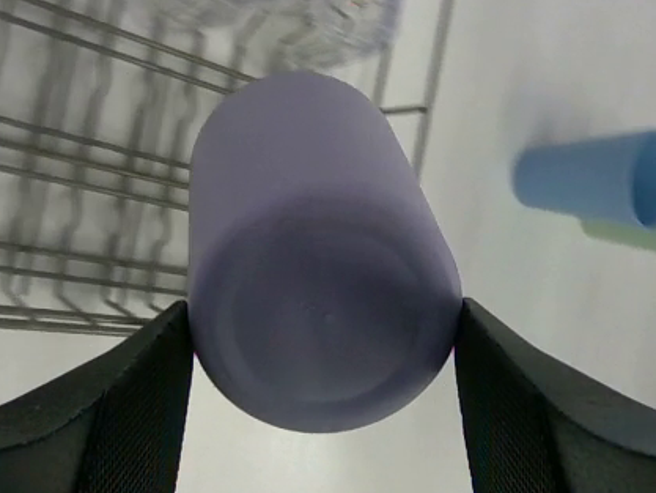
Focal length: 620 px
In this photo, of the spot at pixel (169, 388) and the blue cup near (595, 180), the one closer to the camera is the spot at pixel (169, 388).
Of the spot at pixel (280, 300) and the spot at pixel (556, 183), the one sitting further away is the spot at pixel (556, 183).
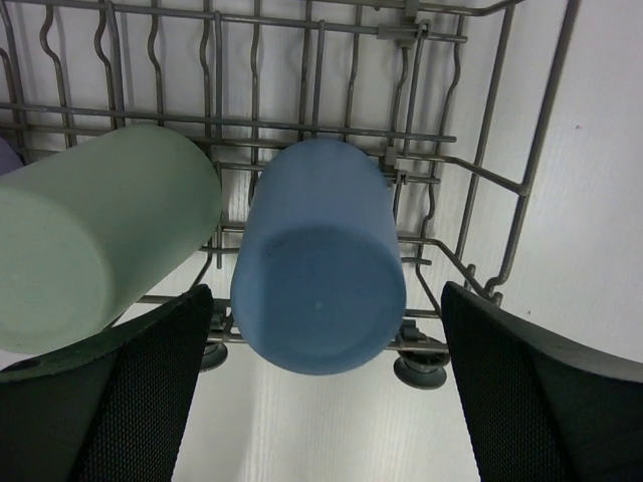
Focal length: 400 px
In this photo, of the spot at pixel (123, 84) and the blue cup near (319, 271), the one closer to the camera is the blue cup near (319, 271).
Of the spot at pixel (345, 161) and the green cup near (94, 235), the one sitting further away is the spot at pixel (345, 161).
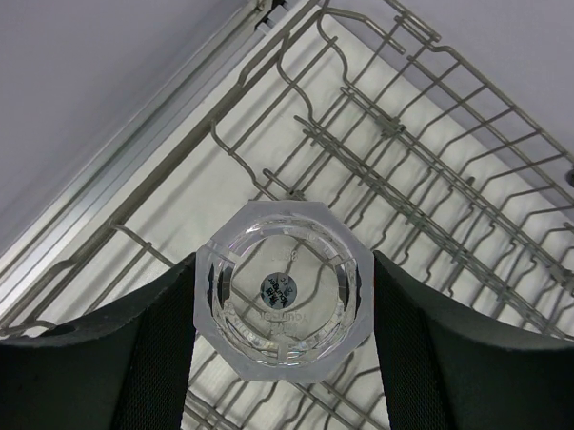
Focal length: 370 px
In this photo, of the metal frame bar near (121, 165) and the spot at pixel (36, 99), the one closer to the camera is the spot at pixel (36, 99).
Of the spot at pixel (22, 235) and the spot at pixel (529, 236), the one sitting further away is the spot at pixel (529, 236).
